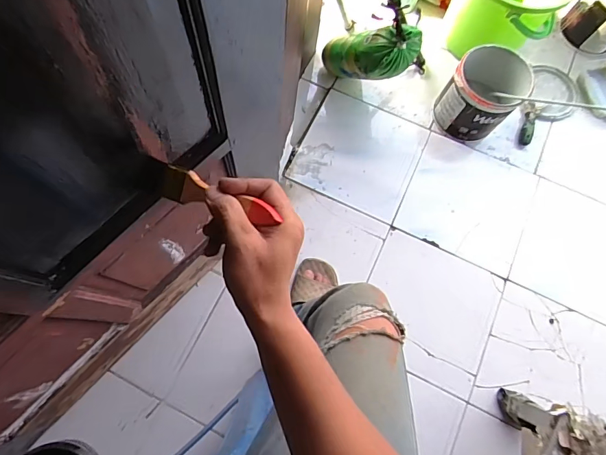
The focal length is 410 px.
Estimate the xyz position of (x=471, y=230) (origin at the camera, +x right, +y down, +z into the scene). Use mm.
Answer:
(416, 4, 1049)

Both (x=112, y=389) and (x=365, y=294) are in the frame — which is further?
(x=112, y=389)

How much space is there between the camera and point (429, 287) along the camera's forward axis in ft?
3.237

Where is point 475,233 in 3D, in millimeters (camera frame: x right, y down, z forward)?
(426, 12, 1050)

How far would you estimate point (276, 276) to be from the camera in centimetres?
32.0

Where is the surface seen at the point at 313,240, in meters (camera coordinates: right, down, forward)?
(0.026, 0.030, 1.018)

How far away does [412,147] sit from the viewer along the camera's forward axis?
1107mm

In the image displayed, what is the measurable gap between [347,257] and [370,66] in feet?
1.487

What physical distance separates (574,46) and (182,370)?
1469mm

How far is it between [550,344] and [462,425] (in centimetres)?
28.4

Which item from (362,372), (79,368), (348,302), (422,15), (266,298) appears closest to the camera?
(266,298)

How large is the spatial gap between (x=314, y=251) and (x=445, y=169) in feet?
1.427

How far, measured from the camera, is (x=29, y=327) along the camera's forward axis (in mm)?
469

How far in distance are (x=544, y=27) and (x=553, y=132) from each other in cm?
58.0

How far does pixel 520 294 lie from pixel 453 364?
0.779ft

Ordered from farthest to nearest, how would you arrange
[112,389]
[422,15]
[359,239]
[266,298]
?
[422,15], [359,239], [112,389], [266,298]

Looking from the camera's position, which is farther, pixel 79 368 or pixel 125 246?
pixel 79 368

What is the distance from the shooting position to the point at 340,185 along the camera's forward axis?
3.442 feet

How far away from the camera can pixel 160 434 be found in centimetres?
87.5

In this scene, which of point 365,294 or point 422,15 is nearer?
point 365,294

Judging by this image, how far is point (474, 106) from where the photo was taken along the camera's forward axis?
40.93 inches

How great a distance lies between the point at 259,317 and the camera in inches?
12.55

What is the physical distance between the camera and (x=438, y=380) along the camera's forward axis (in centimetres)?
96.5
